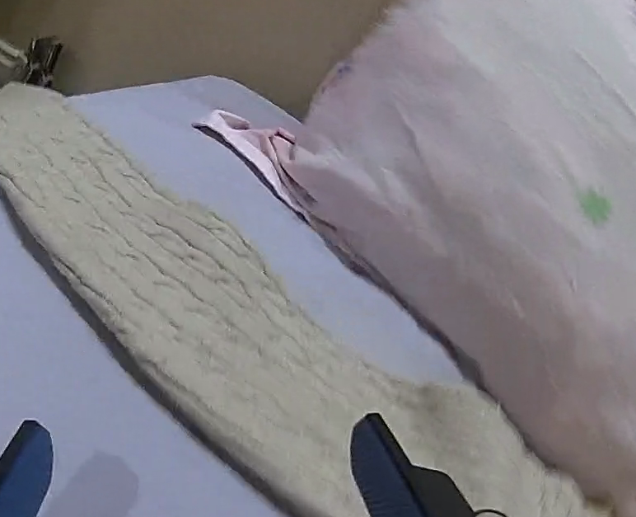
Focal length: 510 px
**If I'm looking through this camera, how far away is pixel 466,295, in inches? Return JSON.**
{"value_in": 12.3}

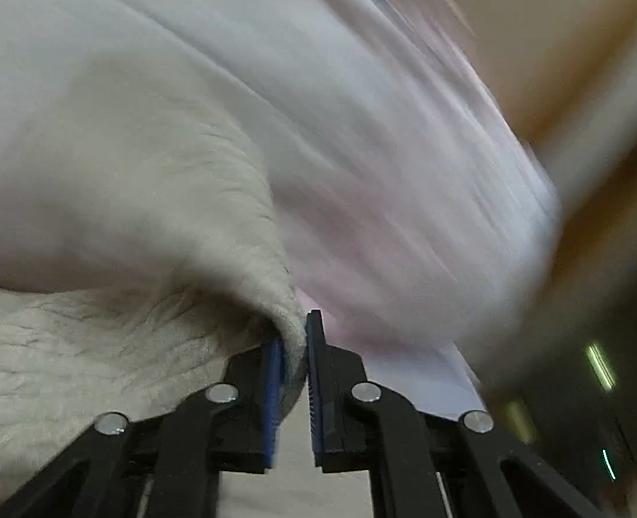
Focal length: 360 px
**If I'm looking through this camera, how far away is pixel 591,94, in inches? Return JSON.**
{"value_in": 19.7}

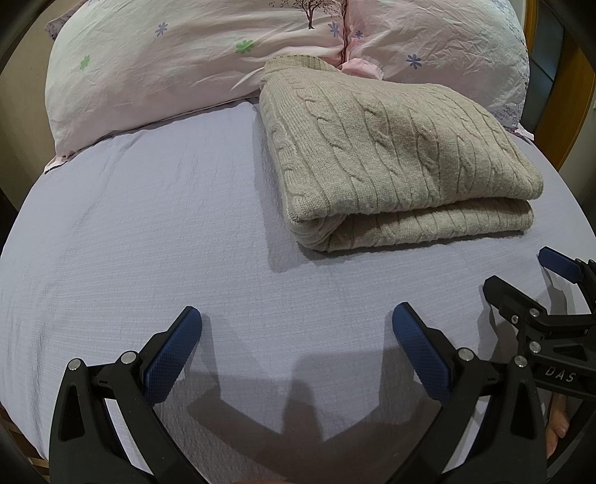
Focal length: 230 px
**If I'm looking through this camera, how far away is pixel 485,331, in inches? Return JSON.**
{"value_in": 4.1}

